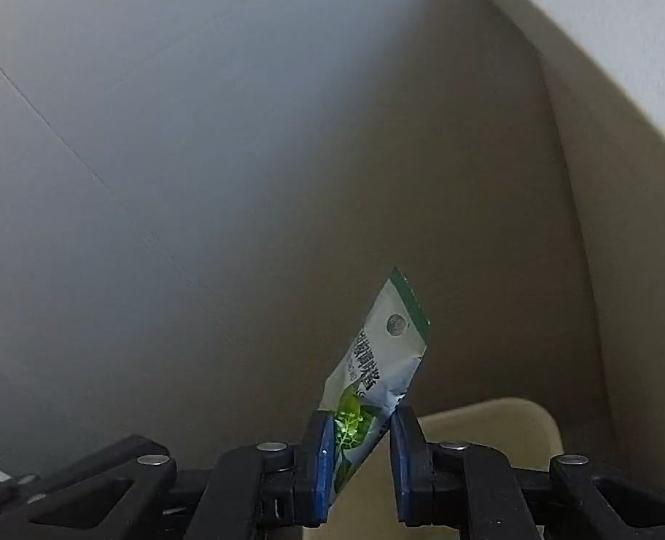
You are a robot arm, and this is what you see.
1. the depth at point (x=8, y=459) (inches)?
Approximately 30 inches.
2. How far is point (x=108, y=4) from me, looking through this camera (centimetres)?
Depth: 32 centimetres.
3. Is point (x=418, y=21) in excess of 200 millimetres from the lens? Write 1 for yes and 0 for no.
1
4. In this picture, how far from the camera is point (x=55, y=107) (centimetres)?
Its depth is about 37 centimetres.
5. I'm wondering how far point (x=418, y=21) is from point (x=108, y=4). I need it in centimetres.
Just about 21 centimetres.
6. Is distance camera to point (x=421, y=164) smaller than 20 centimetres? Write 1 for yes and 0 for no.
0
